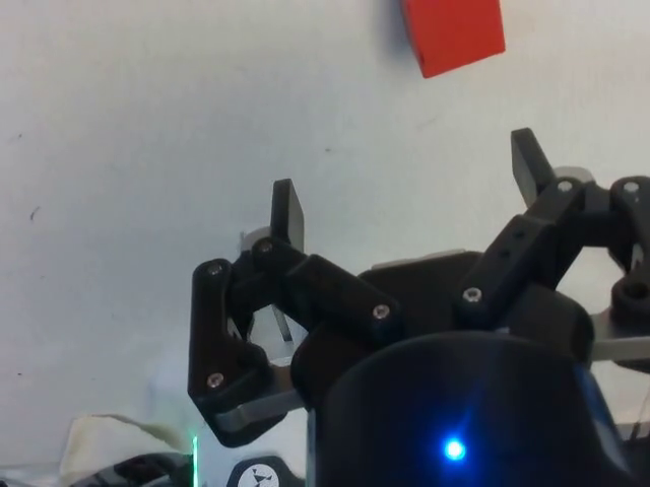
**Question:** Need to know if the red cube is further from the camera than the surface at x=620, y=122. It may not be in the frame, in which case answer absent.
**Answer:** No.

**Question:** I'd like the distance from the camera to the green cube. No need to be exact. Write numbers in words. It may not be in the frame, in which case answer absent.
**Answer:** absent

